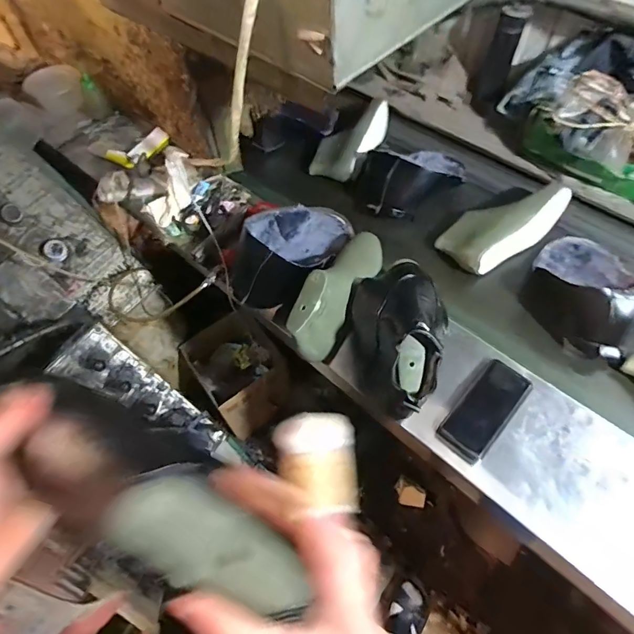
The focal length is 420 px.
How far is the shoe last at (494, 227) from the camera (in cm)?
89.4
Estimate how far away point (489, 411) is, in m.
0.689
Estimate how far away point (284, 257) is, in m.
0.769
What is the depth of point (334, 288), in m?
0.687
